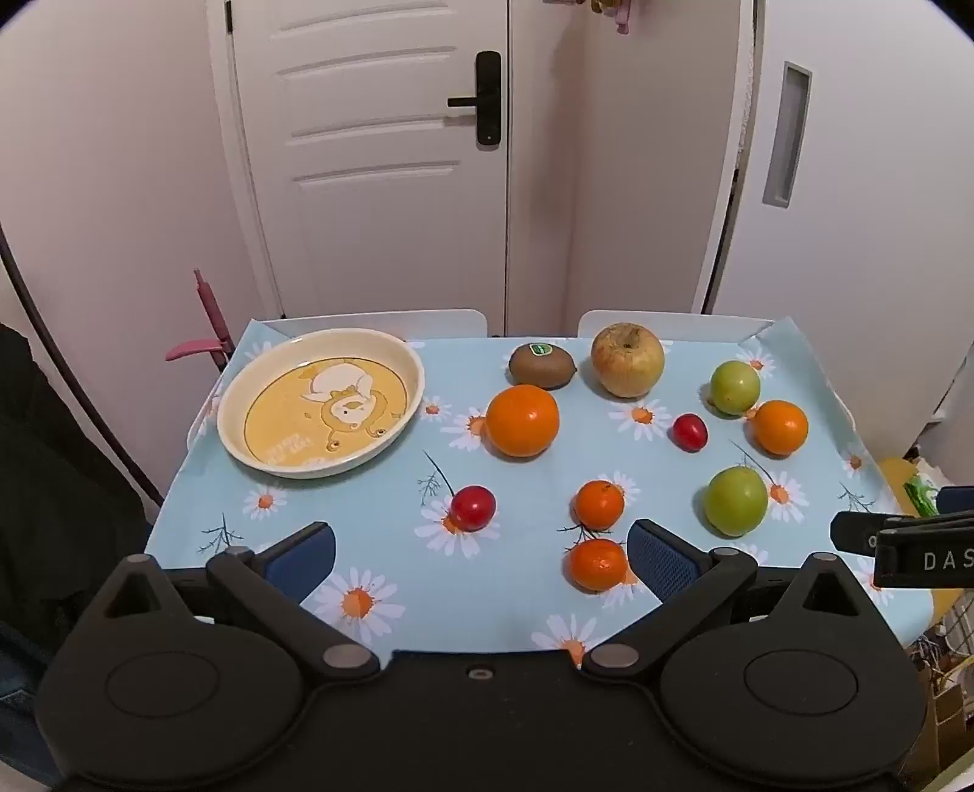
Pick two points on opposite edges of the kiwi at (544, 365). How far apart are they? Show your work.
Actual size ≈ 6.5 cm
Endpoints: (510, 359), (575, 371)
Size in pixels = √((575 − 510)² + (371 − 359)²) = 66 px
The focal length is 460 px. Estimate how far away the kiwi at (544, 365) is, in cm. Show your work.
Depth = focal length × actual size / size in pixels = 460 × 6.5 / 66 = 45.3 cm
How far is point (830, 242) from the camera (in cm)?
47.0
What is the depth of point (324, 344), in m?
0.466
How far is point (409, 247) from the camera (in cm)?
128.8
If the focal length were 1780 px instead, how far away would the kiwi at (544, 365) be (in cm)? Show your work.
Depth = focal length × actual size / size in pixels = 1780 × 6.5 / 66 = 175.3 cm
